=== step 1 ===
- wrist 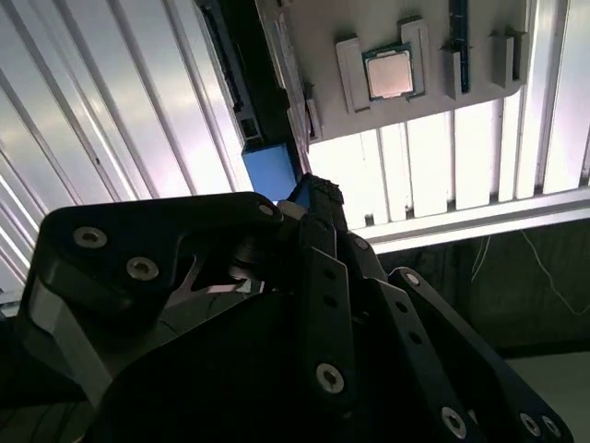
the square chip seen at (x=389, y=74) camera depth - 27.5 centimeters.
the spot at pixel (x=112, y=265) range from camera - 7.0 centimeters.
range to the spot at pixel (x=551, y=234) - 135.2 centimeters.
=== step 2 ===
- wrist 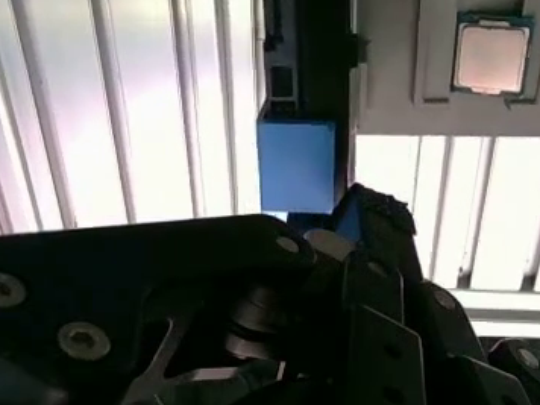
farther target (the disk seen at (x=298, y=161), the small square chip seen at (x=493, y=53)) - The small square chip.
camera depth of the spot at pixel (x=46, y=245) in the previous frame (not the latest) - 6.8 centimeters.
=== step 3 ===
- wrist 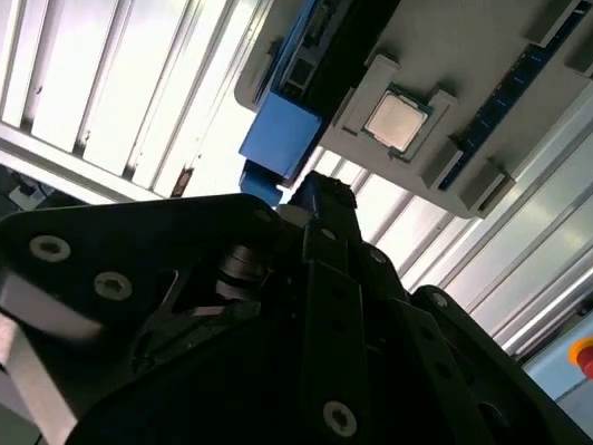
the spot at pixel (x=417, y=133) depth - 30.5 centimeters.
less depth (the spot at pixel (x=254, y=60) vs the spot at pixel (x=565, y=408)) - The spot at pixel (x=254, y=60).
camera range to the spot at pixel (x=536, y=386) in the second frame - 10.4 centimeters.
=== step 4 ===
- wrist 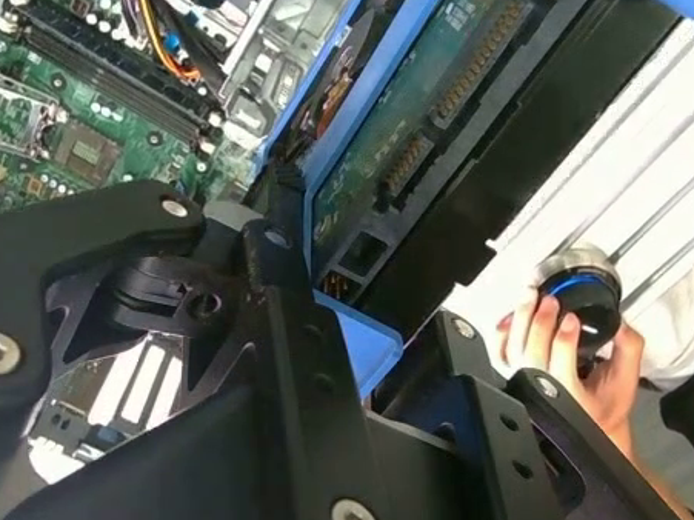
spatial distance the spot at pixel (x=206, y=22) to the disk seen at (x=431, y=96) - 27.3 centimeters.
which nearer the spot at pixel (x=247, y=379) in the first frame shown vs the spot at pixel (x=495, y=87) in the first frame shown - The spot at pixel (x=247, y=379) in the first frame shown.
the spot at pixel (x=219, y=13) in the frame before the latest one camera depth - 28.7 centimeters.
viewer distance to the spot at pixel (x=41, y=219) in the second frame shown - 37.9 centimeters.
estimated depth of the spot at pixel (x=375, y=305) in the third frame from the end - 10.5 centimeters.
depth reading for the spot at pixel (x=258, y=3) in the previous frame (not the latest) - 28.3 centimeters.
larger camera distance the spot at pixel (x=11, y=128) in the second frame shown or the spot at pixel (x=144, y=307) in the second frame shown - The spot at pixel (x=11, y=128) in the second frame shown.
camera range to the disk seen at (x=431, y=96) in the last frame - 11.3 centimeters.
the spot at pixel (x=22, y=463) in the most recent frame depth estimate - 6.5 centimeters.
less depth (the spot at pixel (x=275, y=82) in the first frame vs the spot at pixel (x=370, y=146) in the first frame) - The spot at pixel (x=275, y=82) in the first frame.
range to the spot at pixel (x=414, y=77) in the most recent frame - 12.5 centimeters.
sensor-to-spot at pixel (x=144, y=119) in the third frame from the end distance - 34.1 centimeters.
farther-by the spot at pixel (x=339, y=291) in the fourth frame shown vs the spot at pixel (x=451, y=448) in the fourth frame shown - 3.3 centimeters.
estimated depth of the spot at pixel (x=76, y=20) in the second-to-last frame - 29.1 centimeters.
